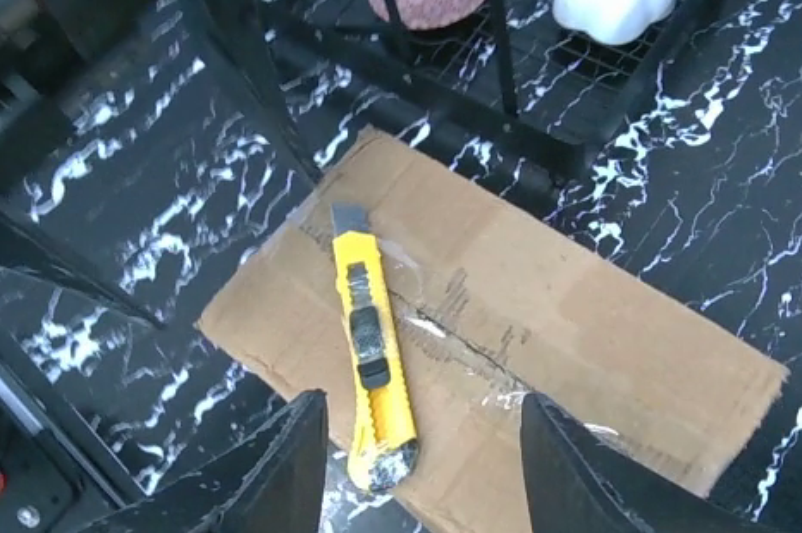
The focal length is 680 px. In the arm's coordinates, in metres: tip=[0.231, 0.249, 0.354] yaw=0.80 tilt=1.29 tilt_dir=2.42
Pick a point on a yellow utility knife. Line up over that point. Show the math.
Yellow utility knife: pixel (382, 454)
Spot straight below the gripper: (494, 506)
Error right in the picture ≈ -0.048 m
Error up in the picture ≈ 0.023 m
Picture right, in the arm's axes = (cos(yaw), sin(yaw)) = (cos(0.80), sin(0.80)) = (0.697, 0.717)
Picture up, in the arm's axes = (-sin(yaw), cos(yaw)) = (-0.717, 0.697)
Move = error right × picture right + error up × picture up = -0.048 × (0.697, 0.717) + 0.023 × (-0.717, 0.697) = (-0.050, -0.018) m
Goal = tip + move = (0.231, 0.249) + (-0.050, -0.018) = (0.181, 0.231) m
Length of the move = √((-0.050)² + (-0.018)²) = 0.053 m
Lined up before the move (within 0.02 m)? 0.053 ≥ 0.02, so no
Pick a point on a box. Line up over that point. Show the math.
Box: pixel (505, 308)
Spot straight below the gripper: (494, 506)
Error right in the picture ≈ 0.010 m
Error up in the picture ≈ 0.092 m
Picture right, in the arm's axes = (cos(yaw), sin(yaw)) = (cos(0.80), sin(0.80)) = (0.697, 0.717)
Picture up, in the arm's axes = (-sin(yaw), cos(yaw)) = (-0.717, 0.697)
Move = error right × picture right + error up × picture up = 0.010 × (0.697, 0.717) + 0.092 × (-0.717, 0.697) = (-0.059, 0.071) m
Goal = tip + move = (0.231, 0.249) + (-0.059, 0.071) = (0.172, 0.320) m
Length of the move = √((-0.059)² + 0.071²) = 0.092 m
Lined up before the move (within 0.02 m)? 0.092 ≥ 0.02, so no
